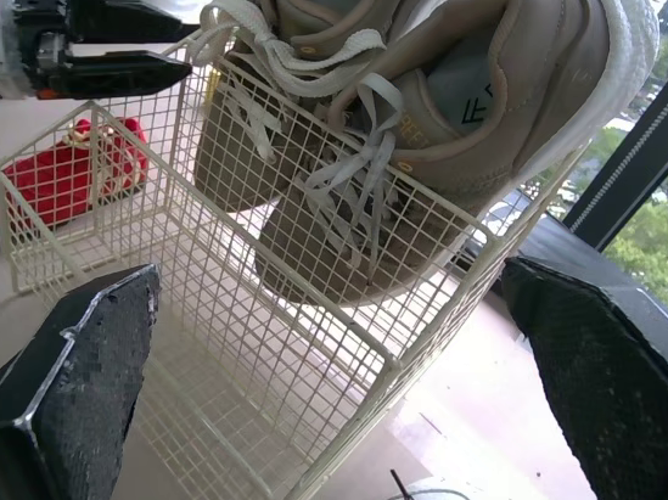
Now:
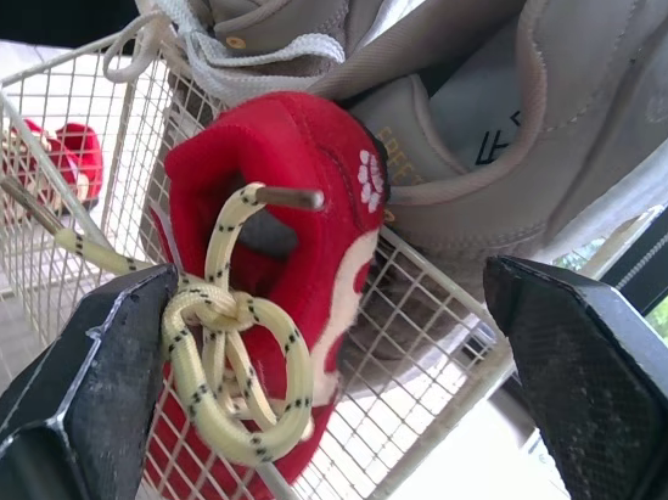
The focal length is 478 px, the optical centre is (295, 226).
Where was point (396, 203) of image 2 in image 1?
[413, 160]
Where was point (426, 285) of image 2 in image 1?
[437, 210]
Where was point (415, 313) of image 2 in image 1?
[430, 229]
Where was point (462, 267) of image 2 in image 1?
[460, 197]
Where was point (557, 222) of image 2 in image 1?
[519, 163]
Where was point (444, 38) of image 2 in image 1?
[439, 46]
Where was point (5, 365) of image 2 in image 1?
hidden
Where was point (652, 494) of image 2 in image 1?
on the gripper
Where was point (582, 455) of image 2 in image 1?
on the gripper
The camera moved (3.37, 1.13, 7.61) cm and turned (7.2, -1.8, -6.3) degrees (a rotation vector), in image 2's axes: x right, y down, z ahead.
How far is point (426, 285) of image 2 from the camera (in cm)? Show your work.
Same point in image 1: (437, 210)
Lens distortion: small
With the camera's turn undone = (437, 210) rotated by (-7.2, 1.8, 6.3) degrees = (452, 287)
Parallax in x = 452 - 426 = 26 px
Pixels from centre = 452 - 295 = 157 px
Depth = (focal length * move right - pixels from centre * move ahead) / parallax = (478 * 3.37 - 157 * 7.61) / 26 = (1610.86 - 1194.77) / 26 = 416.09 / 26 = 16.0 cm
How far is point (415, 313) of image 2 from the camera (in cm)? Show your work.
Same point in image 1: (430, 229)
Lens distortion: small
With the camera's turn undone = (430, 229) rotated by (-7.2, 1.8, 6.3) degrees = (443, 306)
Parallax in x = 443 - 415 = 28 px
Pixels from centre = 443 - 295 = 148 px
Depth = (focal length * move right - pixels from centre * move ahead) / parallax = (478 * 3.37 - 148 * 7.61) / 28 = (1610.86 - 1126.28) / 28 = 484.58 / 28 = 17.3 cm
